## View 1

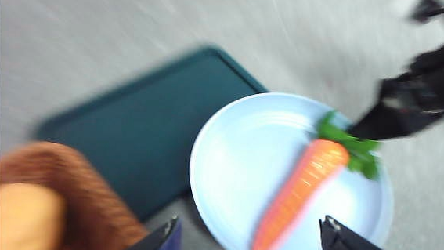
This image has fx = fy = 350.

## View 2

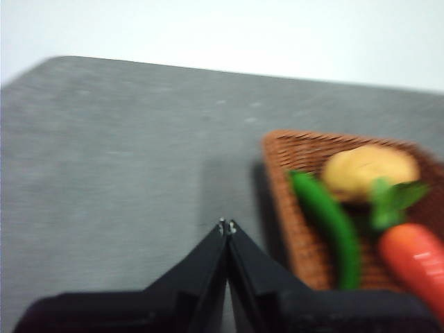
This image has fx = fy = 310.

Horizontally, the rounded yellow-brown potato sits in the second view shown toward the right.
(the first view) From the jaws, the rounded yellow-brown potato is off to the left as seen in the photo.
